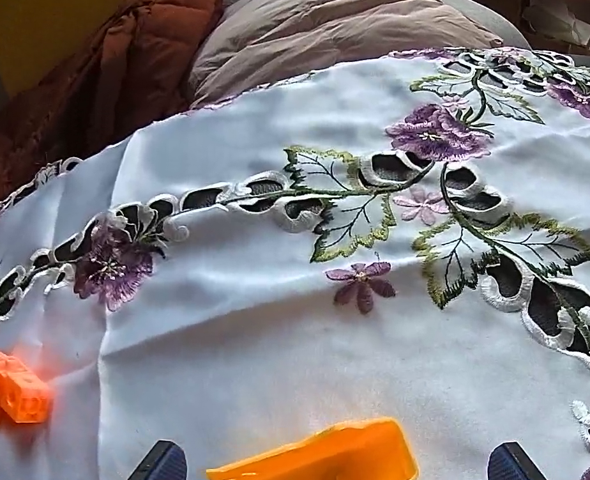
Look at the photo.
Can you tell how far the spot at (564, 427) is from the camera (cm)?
11.0

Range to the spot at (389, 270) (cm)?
16.6

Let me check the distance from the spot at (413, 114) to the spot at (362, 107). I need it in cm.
3.6

